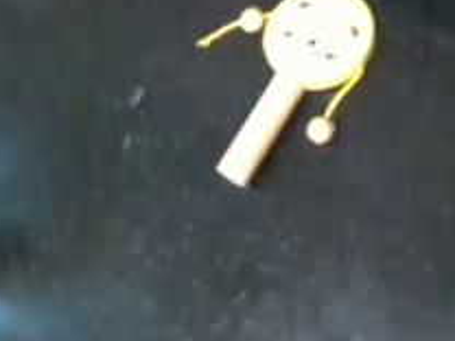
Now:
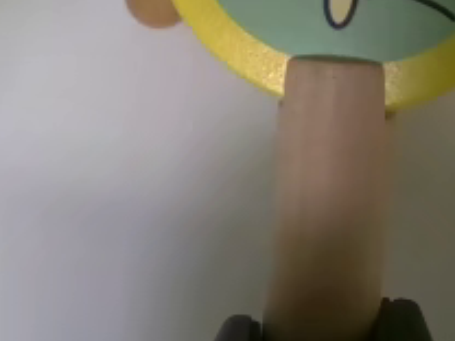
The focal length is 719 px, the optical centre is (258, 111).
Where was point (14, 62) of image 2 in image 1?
out of view
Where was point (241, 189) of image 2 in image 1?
out of view
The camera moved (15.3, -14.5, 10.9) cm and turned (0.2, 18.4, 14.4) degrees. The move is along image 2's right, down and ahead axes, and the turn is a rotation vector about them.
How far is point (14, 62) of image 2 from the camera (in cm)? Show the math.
In image 1: out of view, so can't triangulate
Depth by eye: about 14.6 cm
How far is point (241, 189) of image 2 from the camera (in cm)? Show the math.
In image 1: out of view, so can't triangulate
Depth by eye: about 13.6 cm
